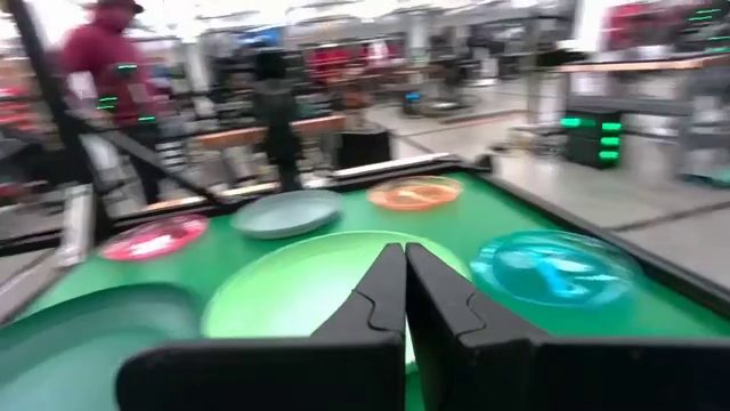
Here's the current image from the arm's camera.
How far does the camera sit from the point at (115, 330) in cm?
40.4 cm
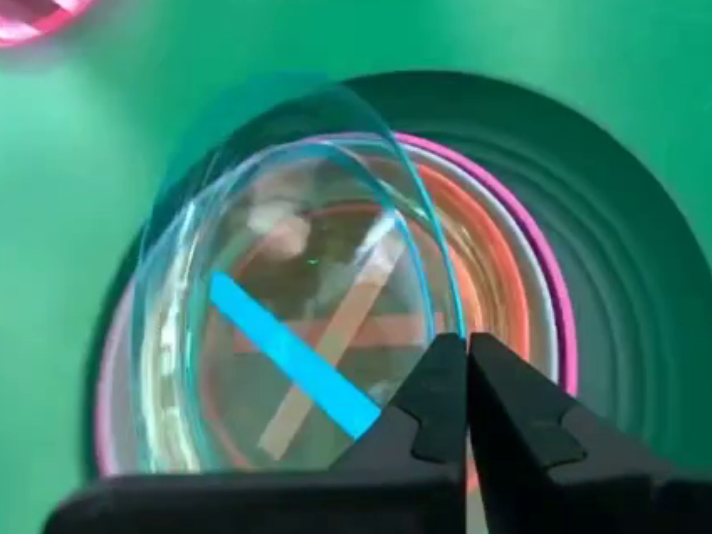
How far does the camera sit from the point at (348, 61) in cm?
30.1 cm
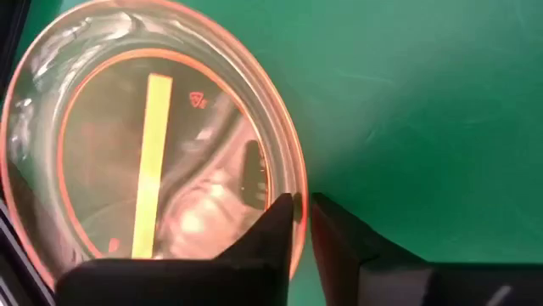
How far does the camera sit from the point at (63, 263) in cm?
15.6 cm
